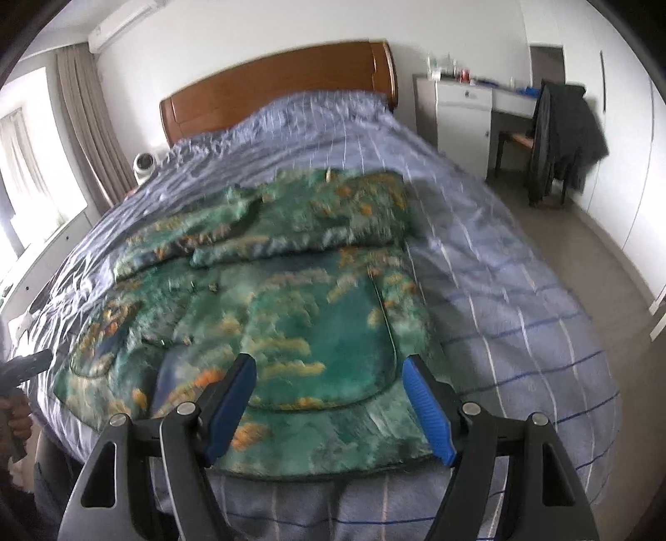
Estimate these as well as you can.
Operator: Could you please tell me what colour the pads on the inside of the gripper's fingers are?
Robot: Blue.
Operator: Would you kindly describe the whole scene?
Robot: This is a bedroom seen through a wide-angle camera, with a green patterned garment spread out on a large bed with a wooden headboard. A white desk and a chair with dark clothing draped over it stand at the back right, next to white cabinets. There is a curtained window on the left, and part of another gripper-like device held in a hand shows at the left edge.
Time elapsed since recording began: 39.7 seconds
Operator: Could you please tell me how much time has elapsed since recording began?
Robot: 39.7 seconds have elapsed since recording began.
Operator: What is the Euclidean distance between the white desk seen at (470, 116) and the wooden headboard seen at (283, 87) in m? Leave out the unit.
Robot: 1.270
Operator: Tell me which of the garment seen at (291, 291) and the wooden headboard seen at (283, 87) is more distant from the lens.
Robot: wooden headboard
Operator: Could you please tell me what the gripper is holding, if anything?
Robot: The gripper is open and isn't holding anything.
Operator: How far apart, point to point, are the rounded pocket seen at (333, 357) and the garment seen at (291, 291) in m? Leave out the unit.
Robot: 0.101
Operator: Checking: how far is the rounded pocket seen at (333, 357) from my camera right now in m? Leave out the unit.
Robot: 0.205
